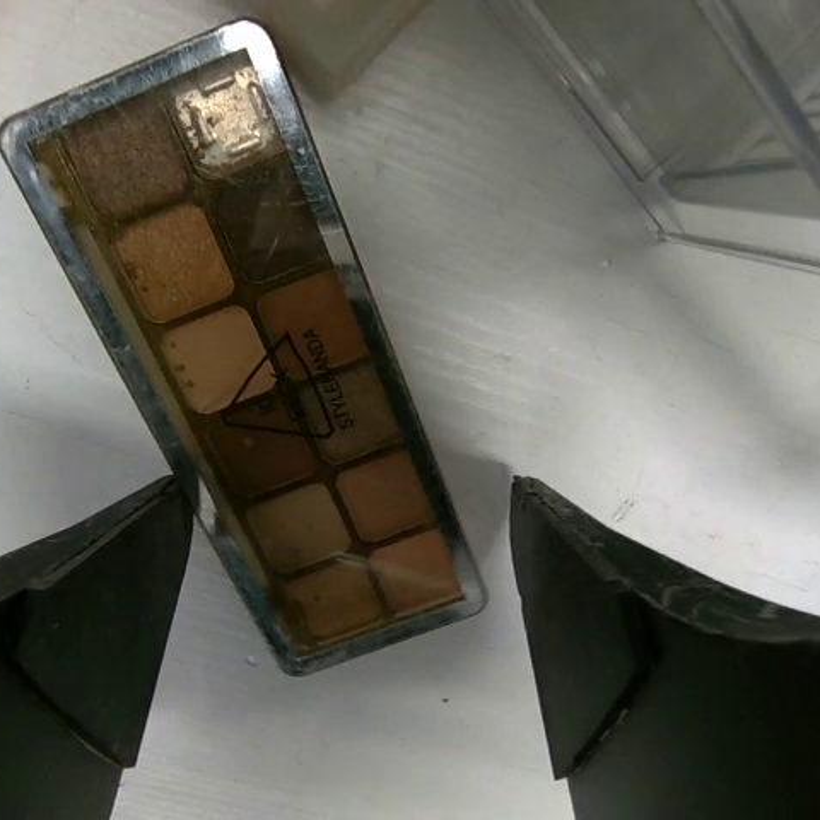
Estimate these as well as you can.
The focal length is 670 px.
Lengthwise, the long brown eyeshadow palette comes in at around 5 inches.
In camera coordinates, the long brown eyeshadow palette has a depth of 5 inches.
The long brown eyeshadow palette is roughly 2 inches across.
